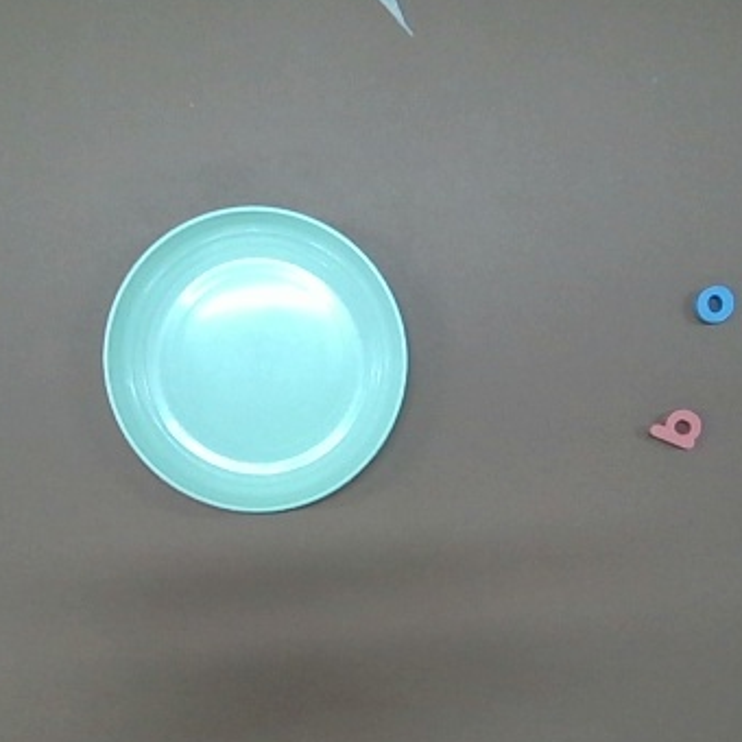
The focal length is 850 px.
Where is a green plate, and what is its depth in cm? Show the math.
Pixel: (254, 352)
Edges: (256, 208), (256, 511)
Span in the image = 511 - 208 = 303 px
Physical span ≈ 19.8 cm
Distance = focal length * physical span / span in the image = 850 * 19.8 / 303 = 55.5 cm
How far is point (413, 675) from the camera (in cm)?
60.5
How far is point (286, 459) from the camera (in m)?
0.58
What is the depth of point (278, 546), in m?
0.59
